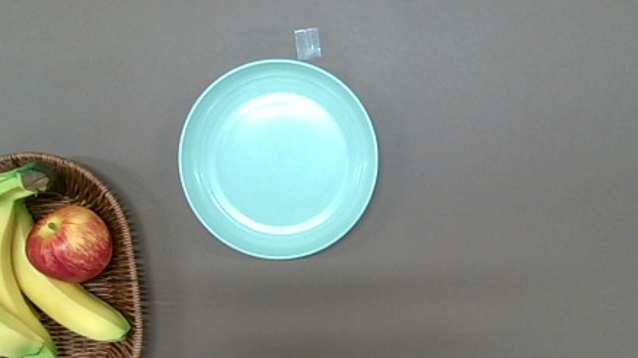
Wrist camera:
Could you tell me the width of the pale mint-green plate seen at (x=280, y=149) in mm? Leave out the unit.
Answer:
195
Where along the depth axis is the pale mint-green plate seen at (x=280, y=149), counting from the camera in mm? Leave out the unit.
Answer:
573
